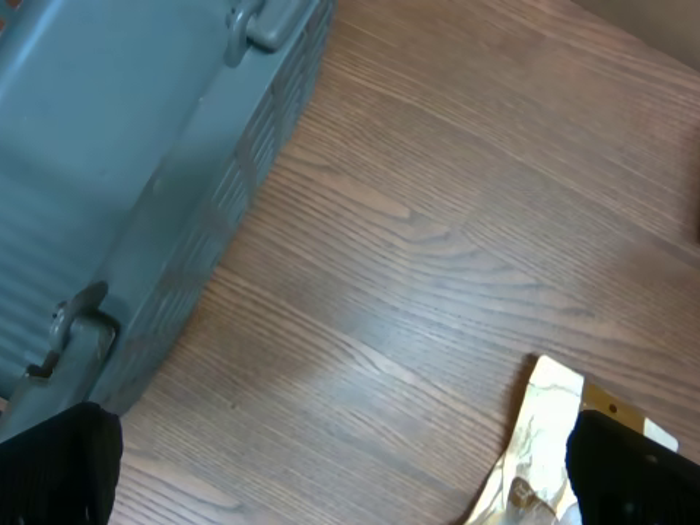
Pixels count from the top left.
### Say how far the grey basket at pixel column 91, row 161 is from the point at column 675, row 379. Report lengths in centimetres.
54.7cm

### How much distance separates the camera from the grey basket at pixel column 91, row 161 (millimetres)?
394mm

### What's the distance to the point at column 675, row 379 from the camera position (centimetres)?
42.6cm

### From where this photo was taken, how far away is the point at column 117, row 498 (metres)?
0.379m

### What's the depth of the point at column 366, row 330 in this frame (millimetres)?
407mm

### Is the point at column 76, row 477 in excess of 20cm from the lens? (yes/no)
No

